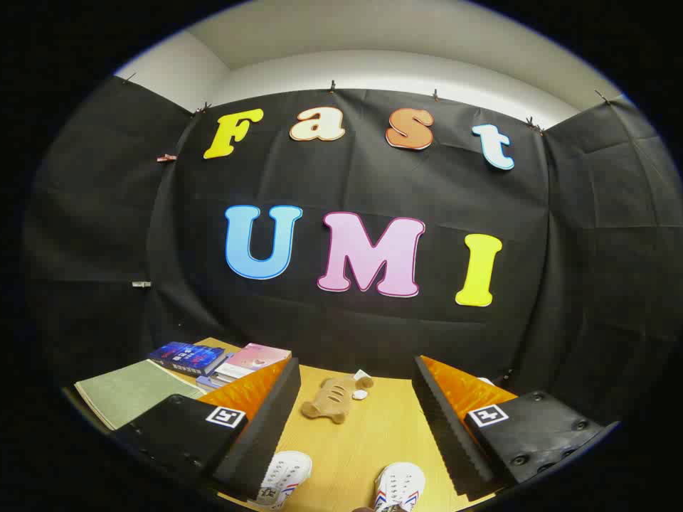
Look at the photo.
Estimate how far from the lens the spot at pixel <182, 372> is.
about 21.1 in

Which one's nearer, the spot at pixel <526, 296> or the spot at pixel <398, 392>?
the spot at pixel <398, 392>

From where this photo was taken, how far away is the spot at pixel <218, 169>?
about 36.2 in

Estimate the camera's range to the spot at pixel <297, 161>.
about 34.1 in

what depth is the spot at pixel <372, 402> at
about 21.6 in

